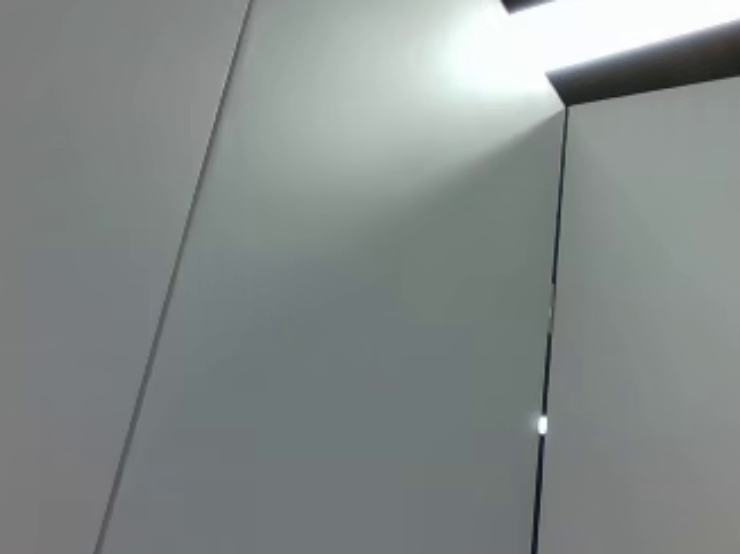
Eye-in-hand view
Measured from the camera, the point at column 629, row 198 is 1139mm away.
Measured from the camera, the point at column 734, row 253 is 1059mm away.
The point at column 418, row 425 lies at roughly 842mm from the camera.
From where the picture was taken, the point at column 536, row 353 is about 1051mm away.
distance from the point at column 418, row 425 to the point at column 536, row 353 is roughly 231mm
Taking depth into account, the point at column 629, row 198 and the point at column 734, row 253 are 110mm apart.
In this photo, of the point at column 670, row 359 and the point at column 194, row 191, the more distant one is the point at column 670, row 359.
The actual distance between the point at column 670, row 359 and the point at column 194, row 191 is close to 505mm.
